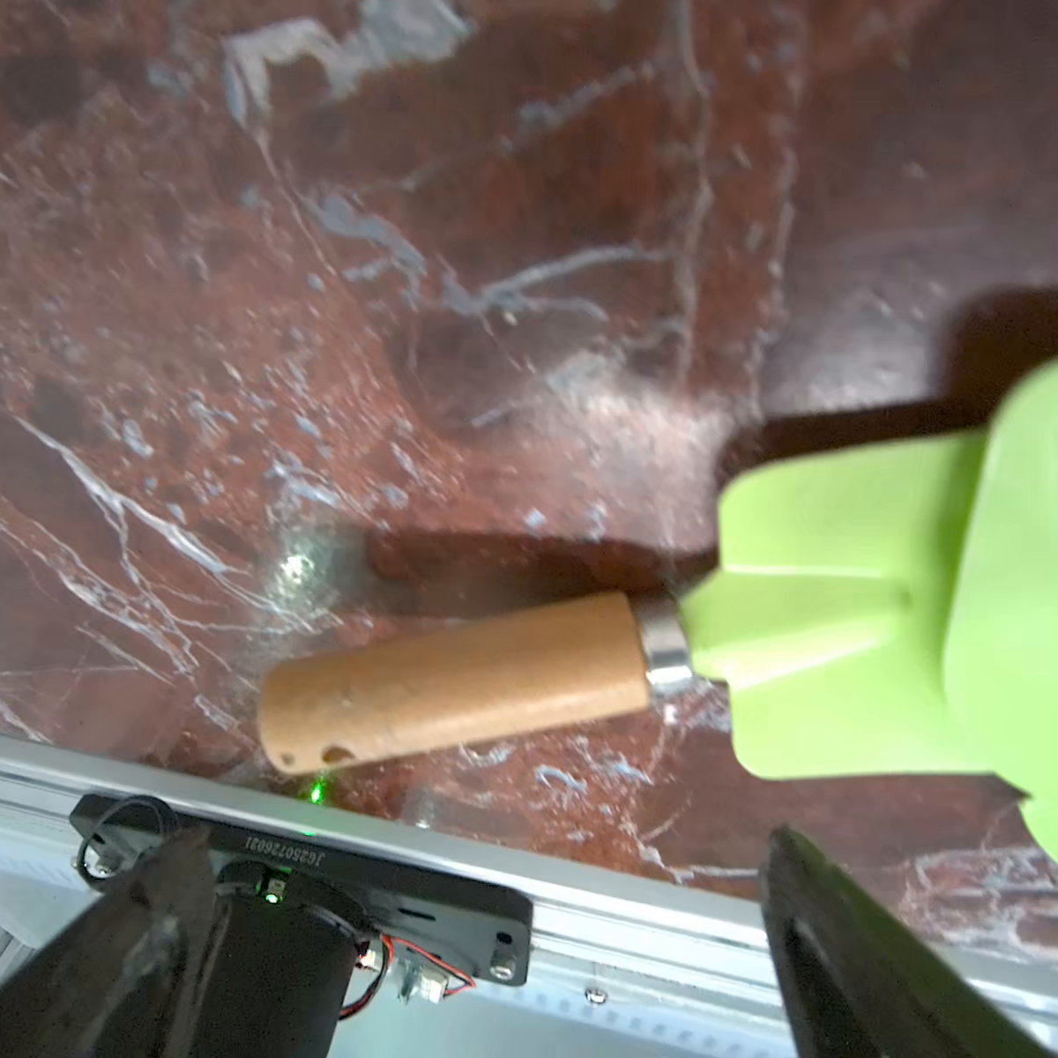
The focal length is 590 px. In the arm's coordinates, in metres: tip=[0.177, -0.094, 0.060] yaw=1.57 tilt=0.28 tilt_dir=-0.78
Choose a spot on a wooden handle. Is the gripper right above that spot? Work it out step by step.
Wooden handle: pixel (547, 666)
Going straight down, the gripper lands at: (512, 706)
Gap right in the picture ≈ 0.007 m
Gap up in the picture ≈ 0.007 m
Picture right, in the arm's axes = (cos(yaw), sin(yaw)) = (cos(1.57), sin(1.57)) = (0.001, 1.000)
Picture up, in the arm's axes = (-sin(yaw), cos(yaw)) = (-1.000, 0.001)
Move = gap right · picture right + gap up · picture up = 0.007 · (0.001, 1.000) + 0.007 · (-1.000, 0.001) = (-0.007, 0.007) m
New position = tip + move = (0.177, -0.094) + (-0.007, 0.007) = (0.170, -0.087) m
Distance to move = √((-0.007)² + 0.007²) = 0.010 m
Lined up (within 0.02 m)? 0.010 < 0.02, so yes
